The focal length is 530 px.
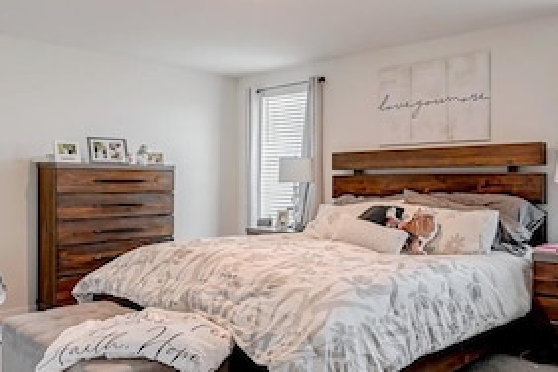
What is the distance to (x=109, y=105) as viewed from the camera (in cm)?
555

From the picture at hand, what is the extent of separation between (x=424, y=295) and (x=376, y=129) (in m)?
2.59

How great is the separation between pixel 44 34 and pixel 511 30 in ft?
12.6

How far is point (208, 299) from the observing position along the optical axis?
2.57 meters

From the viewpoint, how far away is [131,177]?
5159mm

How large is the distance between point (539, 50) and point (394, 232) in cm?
179

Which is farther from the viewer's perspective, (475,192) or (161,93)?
(161,93)

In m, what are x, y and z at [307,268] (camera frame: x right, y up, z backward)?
(0.16, -0.39, -2.57)

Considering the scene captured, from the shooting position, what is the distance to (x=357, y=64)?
5.01 m

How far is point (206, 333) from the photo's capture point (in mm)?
2334

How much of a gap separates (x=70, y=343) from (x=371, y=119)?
3.30 m

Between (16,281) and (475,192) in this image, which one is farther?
(16,281)

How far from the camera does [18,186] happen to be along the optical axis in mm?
5111

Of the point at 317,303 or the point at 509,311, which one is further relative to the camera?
the point at 509,311

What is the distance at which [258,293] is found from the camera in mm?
2349

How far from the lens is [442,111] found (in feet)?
14.0

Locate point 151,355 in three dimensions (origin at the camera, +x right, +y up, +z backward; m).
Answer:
(-0.45, -0.64, -2.19)

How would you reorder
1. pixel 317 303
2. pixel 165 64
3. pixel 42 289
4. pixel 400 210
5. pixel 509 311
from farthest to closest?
1. pixel 165 64
2. pixel 42 289
3. pixel 400 210
4. pixel 509 311
5. pixel 317 303

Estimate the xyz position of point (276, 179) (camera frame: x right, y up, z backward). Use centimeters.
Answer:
(3, 8, -608)

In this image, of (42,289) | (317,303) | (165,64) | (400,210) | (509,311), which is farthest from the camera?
(165,64)

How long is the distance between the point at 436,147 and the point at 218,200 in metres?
2.92

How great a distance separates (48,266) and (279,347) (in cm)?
330

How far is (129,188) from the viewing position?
5.15 metres
